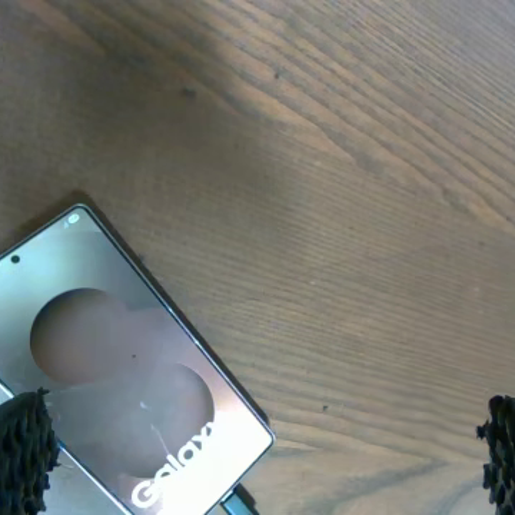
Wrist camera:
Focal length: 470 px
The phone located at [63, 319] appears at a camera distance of 22 cm.
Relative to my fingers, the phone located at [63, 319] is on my left.
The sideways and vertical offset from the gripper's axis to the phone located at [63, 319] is 10 cm to the left and 5 cm down.
